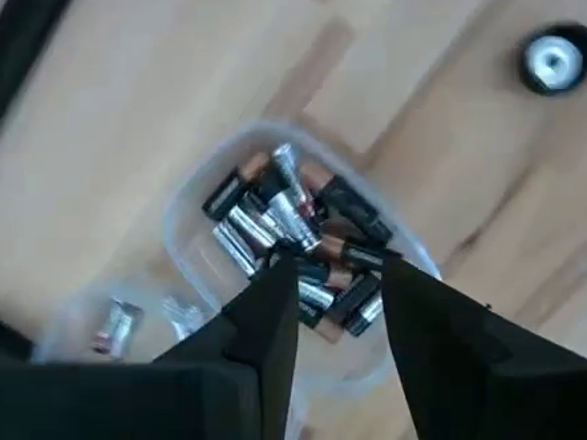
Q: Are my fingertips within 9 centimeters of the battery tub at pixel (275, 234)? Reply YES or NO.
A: NO
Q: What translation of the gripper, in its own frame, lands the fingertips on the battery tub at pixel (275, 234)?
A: left: 2.8 centimeters; down: 5.0 centimeters; forward: 14.1 centimeters
